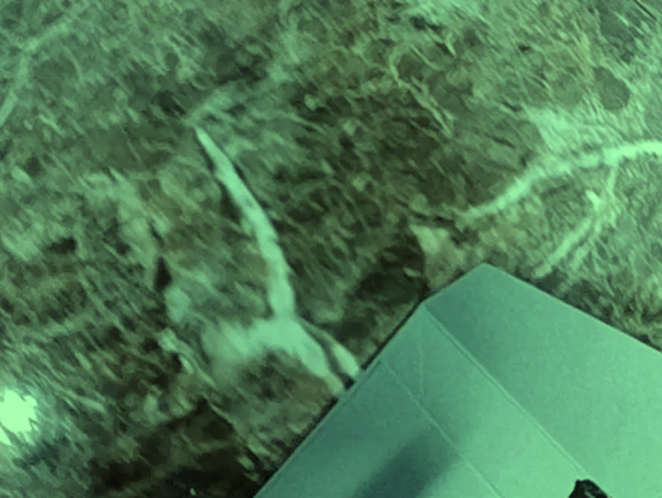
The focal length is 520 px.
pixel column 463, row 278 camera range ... 0.12m
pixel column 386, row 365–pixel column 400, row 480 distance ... 0.03m
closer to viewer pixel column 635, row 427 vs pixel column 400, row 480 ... pixel column 400, row 480
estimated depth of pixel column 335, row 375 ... 0.11m
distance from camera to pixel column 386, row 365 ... 0.11m
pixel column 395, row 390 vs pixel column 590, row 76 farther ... pixel column 590, row 76
